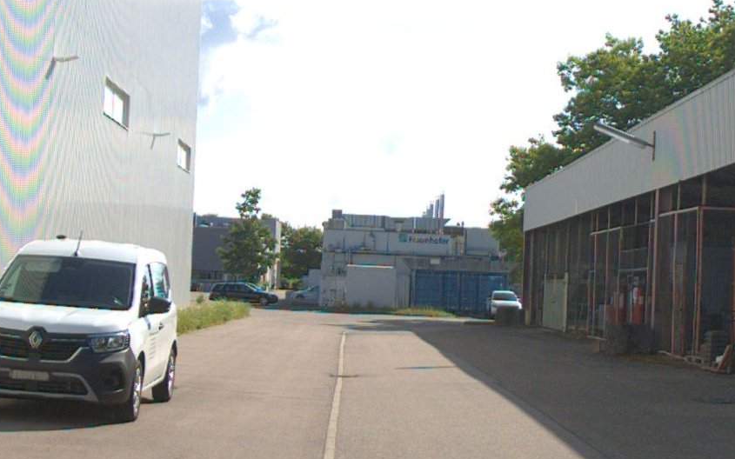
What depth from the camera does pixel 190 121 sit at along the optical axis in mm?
58400

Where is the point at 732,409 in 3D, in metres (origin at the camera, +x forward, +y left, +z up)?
(18.09, -4.74, -2.22)

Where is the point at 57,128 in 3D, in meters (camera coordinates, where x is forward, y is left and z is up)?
(32.78, 7.17, 2.22)

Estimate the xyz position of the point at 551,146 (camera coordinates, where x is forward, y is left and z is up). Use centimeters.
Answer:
(7256, -952, 408)

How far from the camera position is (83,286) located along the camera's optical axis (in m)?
16.2

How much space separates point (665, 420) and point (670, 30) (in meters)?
56.8

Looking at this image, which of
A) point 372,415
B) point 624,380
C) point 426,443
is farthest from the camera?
point 624,380

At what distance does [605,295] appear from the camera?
42.3 metres

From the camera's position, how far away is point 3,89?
27604 mm

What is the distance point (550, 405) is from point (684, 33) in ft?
182

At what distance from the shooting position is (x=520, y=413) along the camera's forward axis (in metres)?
16.9

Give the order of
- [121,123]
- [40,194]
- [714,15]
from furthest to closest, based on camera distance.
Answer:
1. [714,15]
2. [121,123]
3. [40,194]

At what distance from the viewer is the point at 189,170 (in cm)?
5904

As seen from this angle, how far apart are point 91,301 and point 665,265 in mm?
20571

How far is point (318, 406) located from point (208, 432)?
164 inches

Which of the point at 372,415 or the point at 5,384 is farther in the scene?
the point at 372,415

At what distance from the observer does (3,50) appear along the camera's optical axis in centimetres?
2754

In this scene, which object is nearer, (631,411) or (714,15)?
(631,411)

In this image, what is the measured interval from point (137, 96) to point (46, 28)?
43.1ft

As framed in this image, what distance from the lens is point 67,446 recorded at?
40.2ft

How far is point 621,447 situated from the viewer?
13.5 m

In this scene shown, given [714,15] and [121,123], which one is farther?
[714,15]

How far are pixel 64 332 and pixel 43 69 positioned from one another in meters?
18.4
